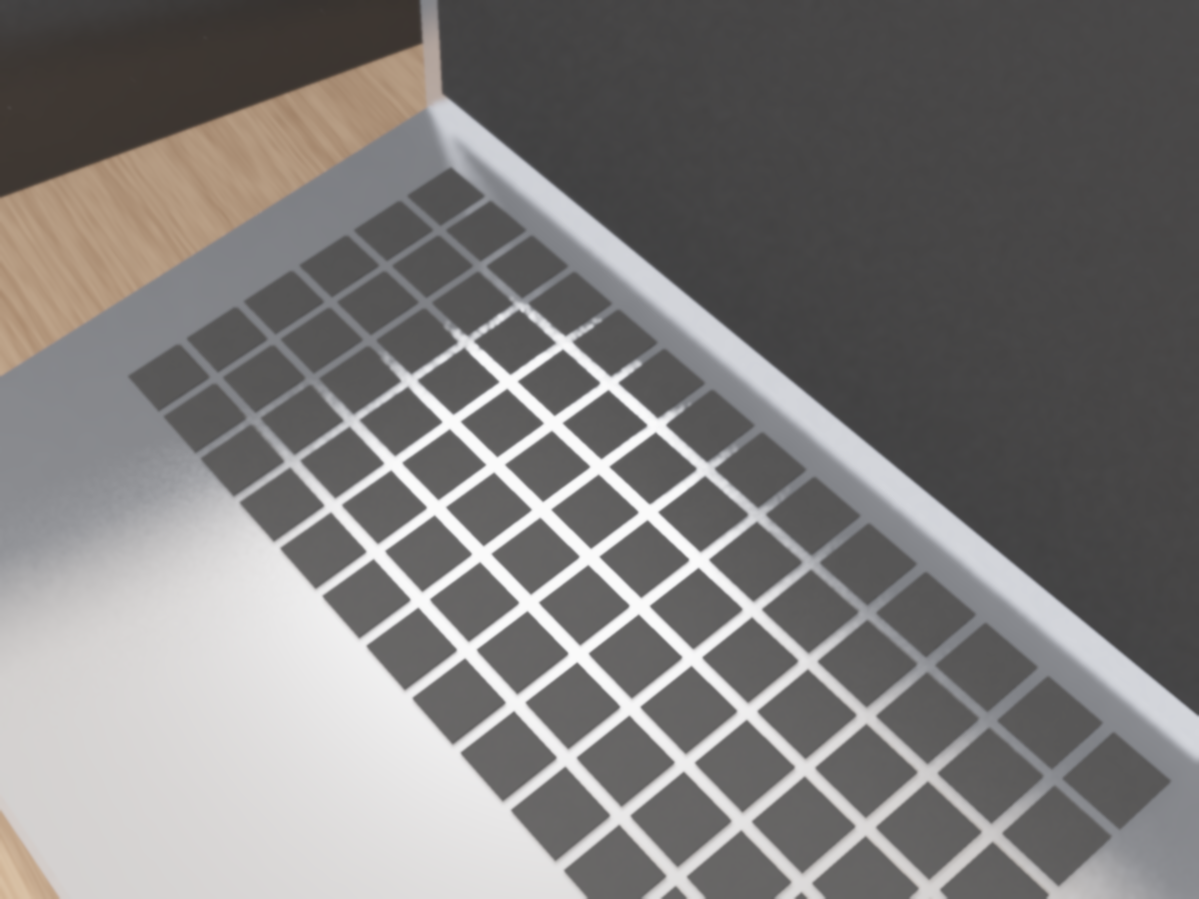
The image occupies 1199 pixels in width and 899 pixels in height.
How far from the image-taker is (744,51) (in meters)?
0.396

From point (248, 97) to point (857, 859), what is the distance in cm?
31.3

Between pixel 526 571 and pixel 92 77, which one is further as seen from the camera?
pixel 92 77

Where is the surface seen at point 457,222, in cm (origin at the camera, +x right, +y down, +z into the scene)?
(-4.0, -6.5, 49.9)

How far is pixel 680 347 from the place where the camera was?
466 mm

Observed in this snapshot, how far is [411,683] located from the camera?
0.413 metres

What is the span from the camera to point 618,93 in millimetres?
445

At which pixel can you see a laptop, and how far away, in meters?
[645, 481], 0.440 meters

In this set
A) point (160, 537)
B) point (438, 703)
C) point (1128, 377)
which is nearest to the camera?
point (1128, 377)

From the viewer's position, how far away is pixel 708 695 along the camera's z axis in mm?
403

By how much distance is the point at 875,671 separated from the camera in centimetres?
40.3

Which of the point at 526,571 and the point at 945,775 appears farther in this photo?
the point at 526,571

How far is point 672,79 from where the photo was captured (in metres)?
0.423

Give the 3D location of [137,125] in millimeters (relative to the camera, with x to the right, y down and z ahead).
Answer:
(-143, -100, 543)

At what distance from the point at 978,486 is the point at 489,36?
187mm

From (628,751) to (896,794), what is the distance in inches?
2.37

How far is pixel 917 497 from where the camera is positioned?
1.396ft

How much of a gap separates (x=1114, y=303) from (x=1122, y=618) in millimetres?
80
